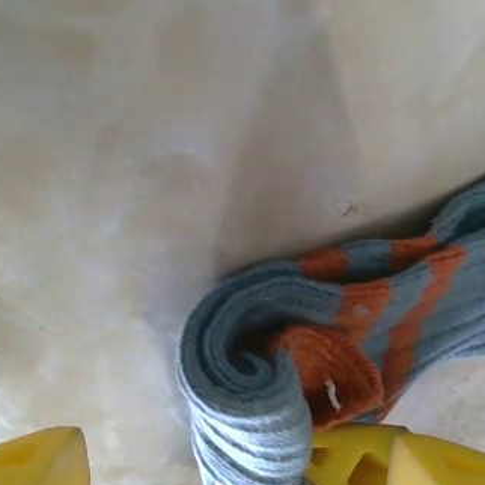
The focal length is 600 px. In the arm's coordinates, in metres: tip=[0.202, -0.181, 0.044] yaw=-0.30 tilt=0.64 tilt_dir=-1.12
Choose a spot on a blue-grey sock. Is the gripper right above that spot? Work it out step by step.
Blue-grey sock: pixel (252, 398)
Where the gripper would land: (187, 357)
Gap right in the image ~ 0.008 m
Gap up in the image ~ -0.005 m
Image right, in the arm's axes = (cos(yaw), sin(yaw)) = (cos(-0.30), sin(-0.30)) = (0.955, -0.296)
Image up, in the arm's axes = (-sin(yaw), cos(yaw)) = (0.296, 0.955)
Move = gap right * image right + gap up * image up = 0.008 * (0.955, -0.296) + (-0.005) * (0.296, 0.955) = (0.006, -0.007) m
New position = tip + move = (0.202, -0.181) + (0.006, -0.007) = (0.208, -0.188) m
Distance to move = sqrt(0.006**2 + (-0.007)**2) = 0.009 m
Lined up (within 0.02 m)? 0.009 < 0.02, so yes
